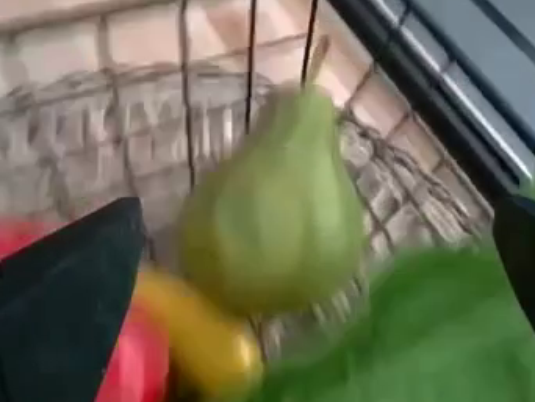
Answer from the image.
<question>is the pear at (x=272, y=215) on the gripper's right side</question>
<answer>Nope.</answer>
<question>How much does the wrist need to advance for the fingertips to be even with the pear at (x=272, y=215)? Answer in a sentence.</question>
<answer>The along-axis distance from the fingertips to the pear at (x=272, y=215) works out to 6.4 cm.</answer>
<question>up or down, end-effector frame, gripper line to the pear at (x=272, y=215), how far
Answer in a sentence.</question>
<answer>Relative to where the jaws point in the wrist view, the pear at (x=272, y=215) is 3.7 cm down.</answer>
